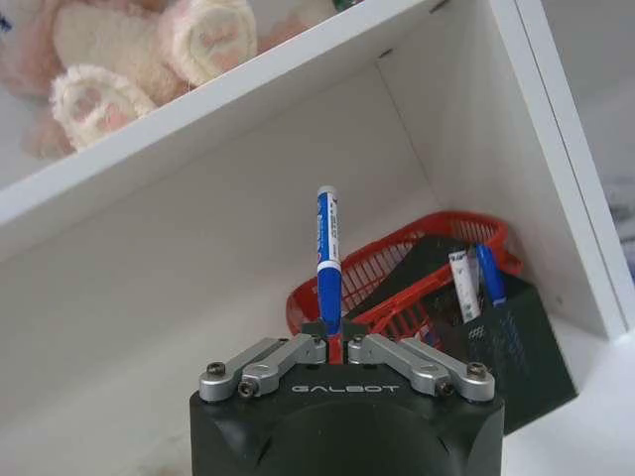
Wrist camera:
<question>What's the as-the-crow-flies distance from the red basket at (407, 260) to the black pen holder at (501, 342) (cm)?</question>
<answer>22.2</answer>
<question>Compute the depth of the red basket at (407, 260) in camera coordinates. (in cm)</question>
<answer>51.0</answer>
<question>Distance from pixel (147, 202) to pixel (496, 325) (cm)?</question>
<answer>41.5</answer>
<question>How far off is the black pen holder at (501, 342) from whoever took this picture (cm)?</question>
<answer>29.6</answer>
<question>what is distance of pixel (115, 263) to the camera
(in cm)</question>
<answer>49.6</answer>
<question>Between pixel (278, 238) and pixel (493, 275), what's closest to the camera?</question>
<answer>pixel (493, 275)</answer>
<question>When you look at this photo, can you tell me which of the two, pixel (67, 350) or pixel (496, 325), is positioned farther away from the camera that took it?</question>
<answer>pixel (67, 350)</answer>
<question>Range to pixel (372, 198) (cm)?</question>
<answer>52.9</answer>
